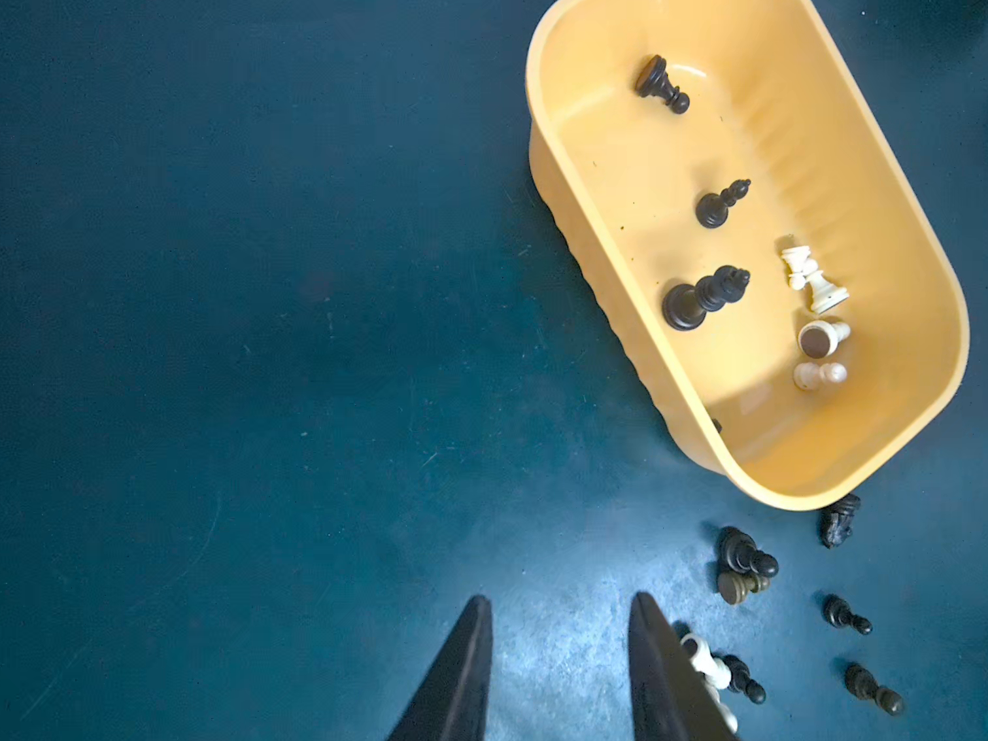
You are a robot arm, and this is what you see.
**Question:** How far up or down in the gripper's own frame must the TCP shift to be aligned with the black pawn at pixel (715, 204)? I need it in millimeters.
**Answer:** Move the gripper 58 millimeters up.

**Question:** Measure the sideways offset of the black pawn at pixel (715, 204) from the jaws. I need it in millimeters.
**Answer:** I'd say 90 millimeters right.

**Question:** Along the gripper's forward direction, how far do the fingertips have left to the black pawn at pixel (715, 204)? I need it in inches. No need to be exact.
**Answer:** Close to 8 inches.

